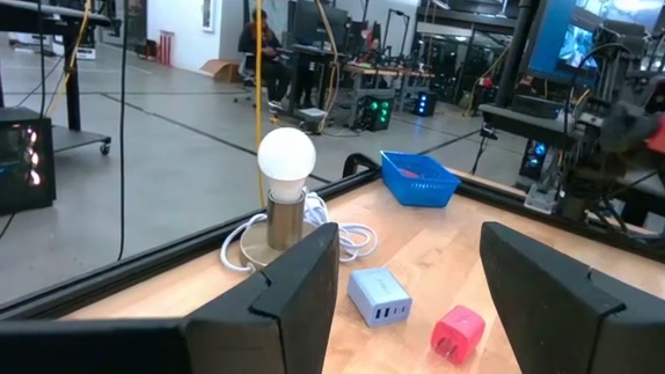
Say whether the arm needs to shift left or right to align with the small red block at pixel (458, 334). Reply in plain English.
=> Easy: right.
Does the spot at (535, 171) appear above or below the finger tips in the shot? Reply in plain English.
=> In the shot, the spot at (535, 171) is above the finger tips.
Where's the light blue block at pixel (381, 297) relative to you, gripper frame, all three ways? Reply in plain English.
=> 0.3 centimetres to the left, 18.4 centimetres down and 20.2 centimetres forward, relative to the hand.
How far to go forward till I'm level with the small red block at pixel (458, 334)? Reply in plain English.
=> The small red block at pixel (458, 334): 16.0 centimetres.
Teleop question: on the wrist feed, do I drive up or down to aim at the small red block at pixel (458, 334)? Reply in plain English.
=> Needs to go down.
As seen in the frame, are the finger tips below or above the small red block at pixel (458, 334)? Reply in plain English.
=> The finger tips appear above the small red block at pixel (458, 334) in the frame.
